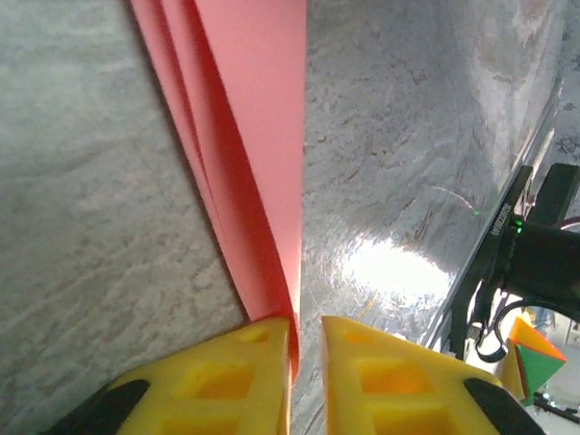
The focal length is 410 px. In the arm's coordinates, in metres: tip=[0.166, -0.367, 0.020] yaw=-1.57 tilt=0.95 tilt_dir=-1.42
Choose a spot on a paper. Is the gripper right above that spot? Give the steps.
Paper: at (220, 0)
Where the gripper would land: (271, 324)
Offset right in the image ≈ -0.014 m
Offset up in the image ≈ 0.070 m
Image right, in the arm's axes = (cos(yaw), sin(yaw)) = (cos(-1.57), sin(-1.57)) = (0.001, -1.000)
Image up, in the arm's axes = (-sin(yaw), cos(yaw)) = (1.000, 0.001)
Move = offset right × image right + offset up × image up = -0.014 × (0.001, -1.000) + 0.070 × (1.000, 0.001) = (0.070, 0.014) m
Goal = tip + move = (0.166, -0.367) + (0.070, 0.014) = (0.236, -0.353) m
Length of the move = √(0.070² + 0.014²) = 0.071 m
Lined up (within 0.02 m)? 0.071 ≥ 0.02, so no
